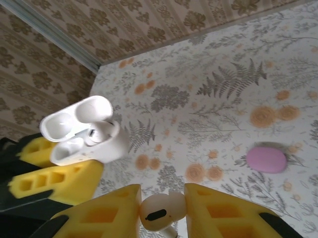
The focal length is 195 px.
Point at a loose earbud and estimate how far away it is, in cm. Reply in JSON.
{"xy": [157, 213], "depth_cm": 8.3}
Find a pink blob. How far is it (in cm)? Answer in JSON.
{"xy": [267, 158], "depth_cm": 31.5}
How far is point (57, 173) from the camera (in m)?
0.145
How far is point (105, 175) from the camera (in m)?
0.540
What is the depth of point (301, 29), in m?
0.401
